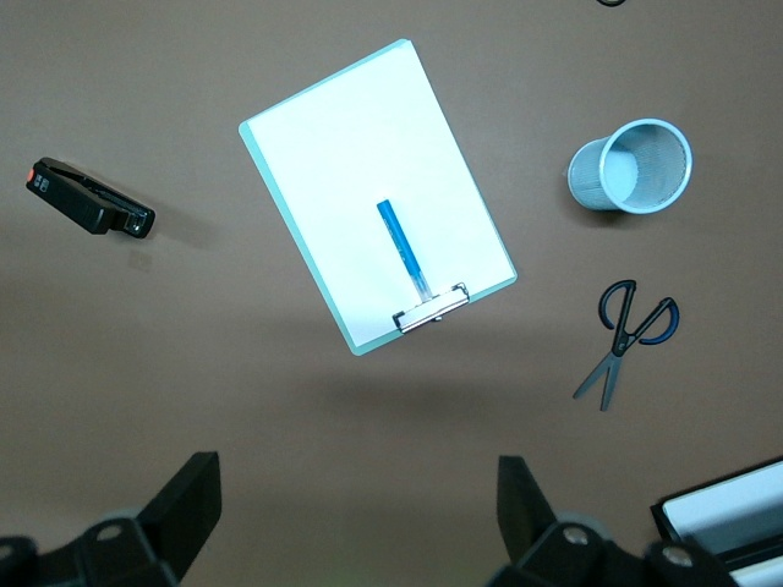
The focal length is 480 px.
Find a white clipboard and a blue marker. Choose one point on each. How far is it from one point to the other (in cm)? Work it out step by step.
White clipboard: at (362, 140), depth ≈ 55.0 cm
Blue marker: at (387, 213), depth ≈ 55.1 cm
Gap in the image plane ≈ 9.0 cm
Depth gap = 55.1 − 55.0 = 0.1 cm
Distance = √(gap in the image plane² + depth gap²) = √(9.0² + 0.1²) = 9.0 cm
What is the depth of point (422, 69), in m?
0.54
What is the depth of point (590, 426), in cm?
58.9
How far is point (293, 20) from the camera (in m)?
0.54
